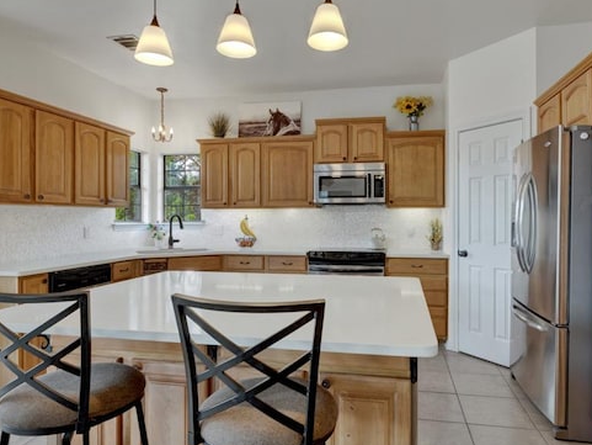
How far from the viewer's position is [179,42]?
3545 millimetres

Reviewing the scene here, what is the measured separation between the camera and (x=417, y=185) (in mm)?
4189

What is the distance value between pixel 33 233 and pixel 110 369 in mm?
2728

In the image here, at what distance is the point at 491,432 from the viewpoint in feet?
7.59

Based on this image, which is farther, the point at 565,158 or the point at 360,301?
the point at 565,158

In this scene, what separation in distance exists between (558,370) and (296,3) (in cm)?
297

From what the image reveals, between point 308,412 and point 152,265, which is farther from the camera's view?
point 152,265

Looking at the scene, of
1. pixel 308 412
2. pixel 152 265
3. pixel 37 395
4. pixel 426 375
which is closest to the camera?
pixel 308 412

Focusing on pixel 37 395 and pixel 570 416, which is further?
pixel 570 416

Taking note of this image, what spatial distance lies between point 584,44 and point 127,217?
5.09 metres

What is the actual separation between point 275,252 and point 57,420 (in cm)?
321

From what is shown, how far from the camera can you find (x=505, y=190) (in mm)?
3311

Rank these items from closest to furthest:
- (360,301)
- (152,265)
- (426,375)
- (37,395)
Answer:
1. (37,395)
2. (360,301)
3. (426,375)
4. (152,265)

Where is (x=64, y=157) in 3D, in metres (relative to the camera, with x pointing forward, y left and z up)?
(3.66, 2.03, 0.58)

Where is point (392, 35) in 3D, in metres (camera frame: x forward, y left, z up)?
(3.24, -0.83, 1.60)

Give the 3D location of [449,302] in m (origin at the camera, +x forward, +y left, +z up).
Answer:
(3.82, -1.55, -0.80)

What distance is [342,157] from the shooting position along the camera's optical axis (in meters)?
4.37

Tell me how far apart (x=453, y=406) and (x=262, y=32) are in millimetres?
3254

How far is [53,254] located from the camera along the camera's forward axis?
3911mm

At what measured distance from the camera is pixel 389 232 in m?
4.58

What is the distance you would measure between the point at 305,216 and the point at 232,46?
10.3ft

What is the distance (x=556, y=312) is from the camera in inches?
85.6

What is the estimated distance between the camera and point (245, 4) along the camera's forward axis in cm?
287
